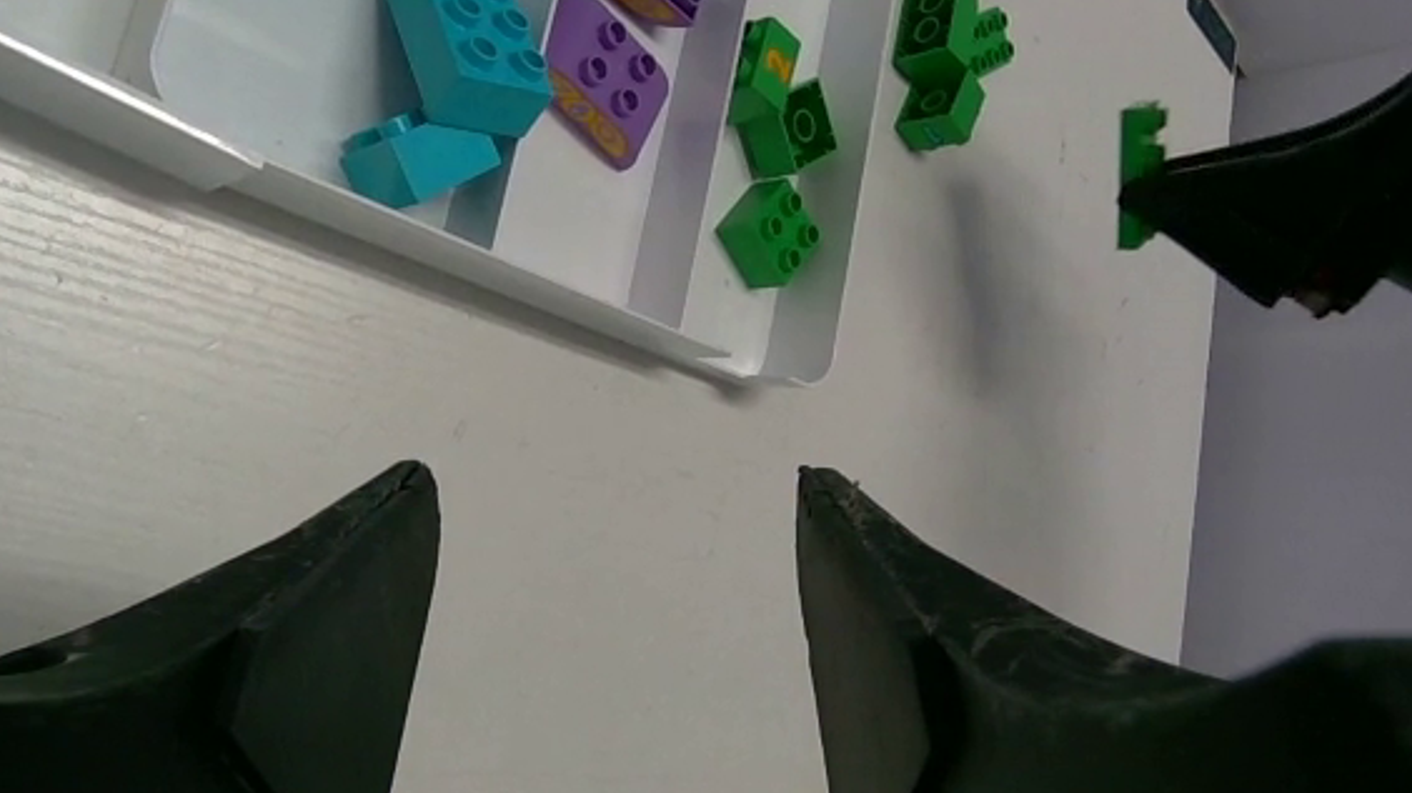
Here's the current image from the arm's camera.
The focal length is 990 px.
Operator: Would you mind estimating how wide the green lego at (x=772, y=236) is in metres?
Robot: About 0.036 m.
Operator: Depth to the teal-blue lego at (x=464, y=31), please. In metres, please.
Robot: Close to 0.272 m.
